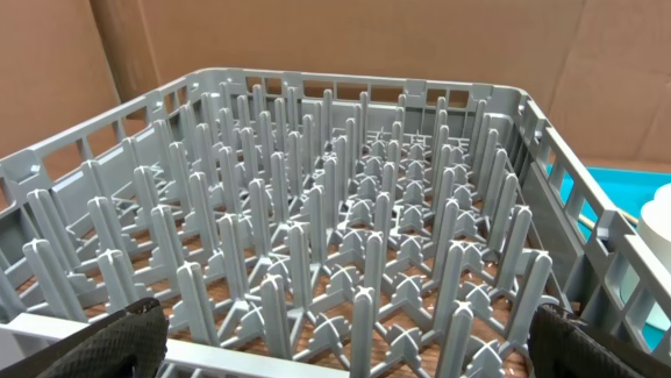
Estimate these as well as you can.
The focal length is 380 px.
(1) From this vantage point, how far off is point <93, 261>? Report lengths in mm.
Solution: about 339 millimetres
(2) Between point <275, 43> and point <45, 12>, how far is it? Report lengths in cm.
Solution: about 34.0 centimetres
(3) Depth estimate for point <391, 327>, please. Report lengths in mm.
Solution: about 260 millimetres
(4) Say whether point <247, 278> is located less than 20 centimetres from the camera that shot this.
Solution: no
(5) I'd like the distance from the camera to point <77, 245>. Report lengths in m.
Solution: about 0.360 metres
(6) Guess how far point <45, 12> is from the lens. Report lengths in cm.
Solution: about 57.4 centimetres
